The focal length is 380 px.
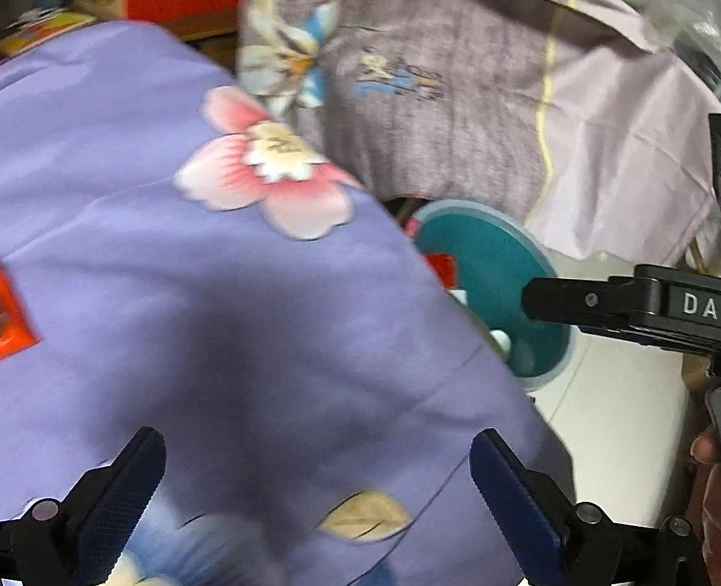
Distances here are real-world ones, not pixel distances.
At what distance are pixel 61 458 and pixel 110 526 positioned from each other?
0.417 feet

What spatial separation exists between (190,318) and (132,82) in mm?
250

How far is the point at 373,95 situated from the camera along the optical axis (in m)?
0.455

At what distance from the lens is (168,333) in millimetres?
192

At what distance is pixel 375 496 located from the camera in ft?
0.595

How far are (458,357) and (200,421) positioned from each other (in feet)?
0.529

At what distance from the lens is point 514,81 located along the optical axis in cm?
50.2

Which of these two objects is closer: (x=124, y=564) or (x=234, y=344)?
(x=124, y=564)

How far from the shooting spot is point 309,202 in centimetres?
26.3

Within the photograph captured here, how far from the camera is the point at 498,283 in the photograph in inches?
20.01

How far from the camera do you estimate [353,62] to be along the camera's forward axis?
18.93 inches

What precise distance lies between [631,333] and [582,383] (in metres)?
1.025

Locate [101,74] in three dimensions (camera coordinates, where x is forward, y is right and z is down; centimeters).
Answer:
(26.5, -24.3, -22.6)

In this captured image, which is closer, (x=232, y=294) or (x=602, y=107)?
(x=232, y=294)

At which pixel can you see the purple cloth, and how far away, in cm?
[153, 273], 20.7 cm

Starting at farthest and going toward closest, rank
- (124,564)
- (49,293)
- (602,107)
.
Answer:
(602,107) > (49,293) > (124,564)

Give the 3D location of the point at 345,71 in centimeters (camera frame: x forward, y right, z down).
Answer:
(48.0, -1.2, -31.8)

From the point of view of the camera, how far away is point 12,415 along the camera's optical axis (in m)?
0.136
